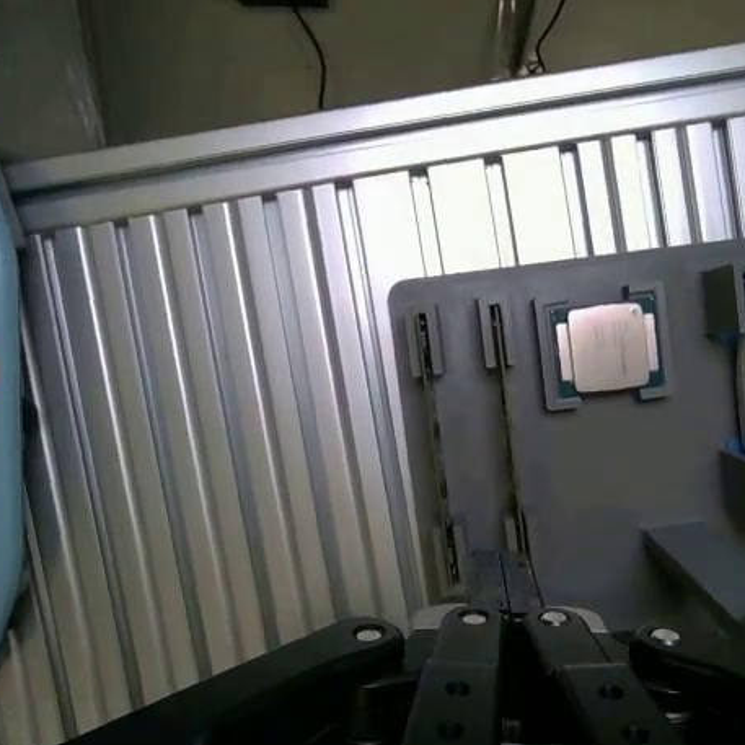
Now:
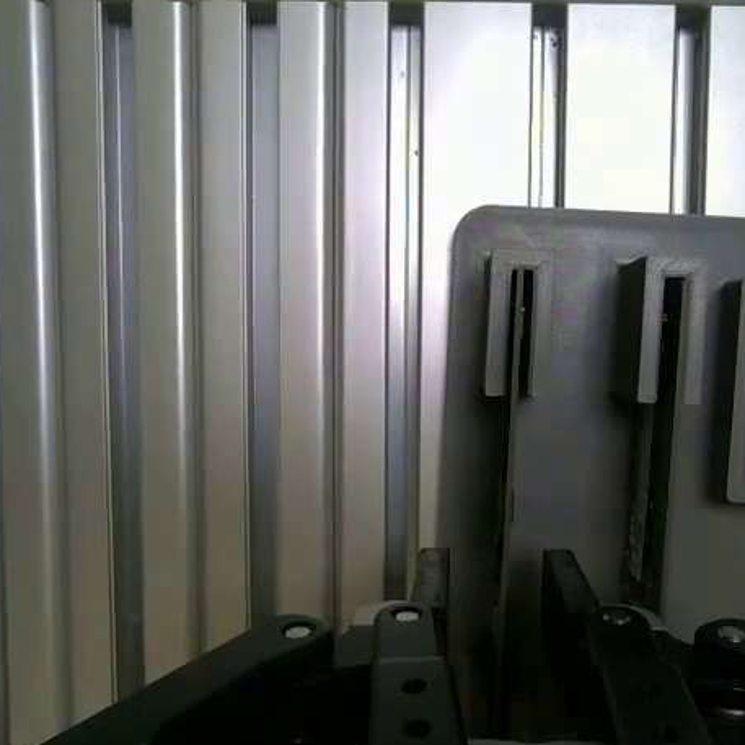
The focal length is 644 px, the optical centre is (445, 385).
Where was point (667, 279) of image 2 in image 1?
[490, 306]
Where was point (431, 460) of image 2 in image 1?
[398, 417]
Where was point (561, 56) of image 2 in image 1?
[430, 190]
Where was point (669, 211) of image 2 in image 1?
[497, 265]
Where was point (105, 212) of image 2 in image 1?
[205, 318]
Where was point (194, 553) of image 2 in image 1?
[282, 489]
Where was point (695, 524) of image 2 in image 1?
[540, 426]
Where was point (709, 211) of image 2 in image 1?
[520, 261]
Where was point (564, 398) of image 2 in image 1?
[460, 373]
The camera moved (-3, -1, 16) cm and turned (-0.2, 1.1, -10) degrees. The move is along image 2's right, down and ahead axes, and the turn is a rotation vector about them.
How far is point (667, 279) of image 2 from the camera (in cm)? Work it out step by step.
In image 1: (490, 306)
Lens distortion: small
Without the rotation = (490, 306) rotated by (0.2, -1.1, 10) degrees = (491, 312)
Disparity in x = 491 − 667 = -176 px
Pixels from centre = 491 − 445 = 46 px
Depth = (focal length × move right − pixels from centre × move ahead) ÷ disparity = (644 × (-3) − 46 × 16) ÷ (-176) = (-1932 − 736) ÷ (-176) = -2668 ÷ (-176) = 15.2 cm
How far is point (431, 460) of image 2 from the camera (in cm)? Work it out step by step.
In image 1: (398, 417)
Lens distortion: small
Without the rotation = (398, 417) rotated by (0.2, -1.1, 10) degrees = (381, 405)
Disparity in y = 405 − 460 = -55 px
Pixels from centre = 405 − 385 = 20 px
Depth = (focal length × move down − pixels from centre × move ahead) ÷ disparity = (644 × (-1) − 20 × 16) ÷ (-55) = (-644 − 320) ÷ (-55) = -964 ÷ (-55) = 17.5 cm
